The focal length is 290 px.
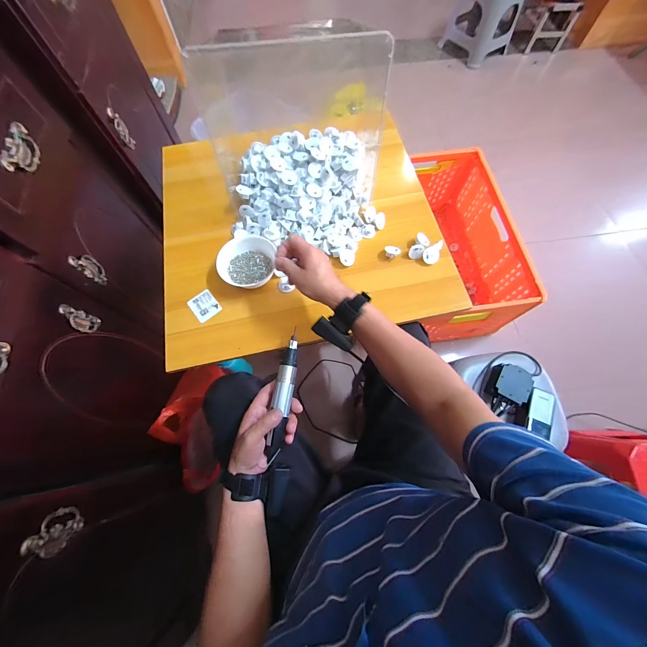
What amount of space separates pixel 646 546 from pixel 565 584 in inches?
1.93

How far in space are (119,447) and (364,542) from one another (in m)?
0.53

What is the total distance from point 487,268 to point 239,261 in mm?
894

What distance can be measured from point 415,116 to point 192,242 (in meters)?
1.55

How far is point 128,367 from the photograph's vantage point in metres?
0.62

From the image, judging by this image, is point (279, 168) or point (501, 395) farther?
point (501, 395)

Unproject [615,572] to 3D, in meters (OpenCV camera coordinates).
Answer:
(0.165, 0.140, 0.162)

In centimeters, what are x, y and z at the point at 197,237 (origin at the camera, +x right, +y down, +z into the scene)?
(-27.9, -19.0, 63.5)

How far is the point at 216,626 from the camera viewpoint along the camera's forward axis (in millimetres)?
348

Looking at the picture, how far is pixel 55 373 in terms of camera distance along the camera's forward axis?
1.530 ft

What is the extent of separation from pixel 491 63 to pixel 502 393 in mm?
2040

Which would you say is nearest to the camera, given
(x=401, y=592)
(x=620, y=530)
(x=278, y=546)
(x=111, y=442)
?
(x=620, y=530)

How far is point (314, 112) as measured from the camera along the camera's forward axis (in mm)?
612

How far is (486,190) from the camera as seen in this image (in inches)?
38.92

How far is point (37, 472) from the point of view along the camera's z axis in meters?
0.43

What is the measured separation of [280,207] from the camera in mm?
612

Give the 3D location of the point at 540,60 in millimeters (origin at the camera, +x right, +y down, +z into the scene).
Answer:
(1275, -1548, 1690)

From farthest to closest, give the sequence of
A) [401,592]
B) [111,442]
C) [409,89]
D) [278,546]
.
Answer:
[409,89] > [111,442] > [278,546] > [401,592]

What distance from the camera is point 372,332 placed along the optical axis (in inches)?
16.49

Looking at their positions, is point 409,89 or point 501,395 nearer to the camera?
point 501,395

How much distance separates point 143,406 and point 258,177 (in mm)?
569

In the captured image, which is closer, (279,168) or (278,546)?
(278,546)

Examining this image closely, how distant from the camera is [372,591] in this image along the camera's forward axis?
0.26 metres
